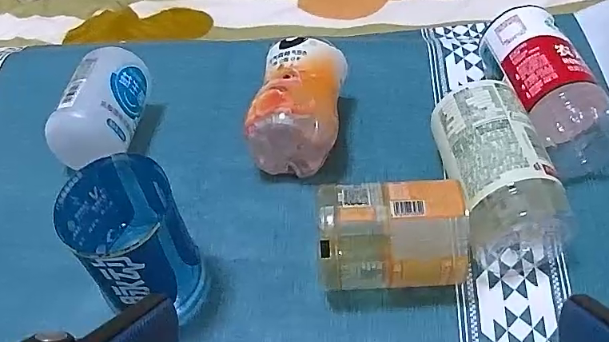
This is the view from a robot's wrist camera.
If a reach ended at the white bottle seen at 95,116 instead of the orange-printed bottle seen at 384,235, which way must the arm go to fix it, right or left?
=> right
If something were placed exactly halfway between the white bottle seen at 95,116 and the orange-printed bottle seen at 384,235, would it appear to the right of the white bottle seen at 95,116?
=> yes
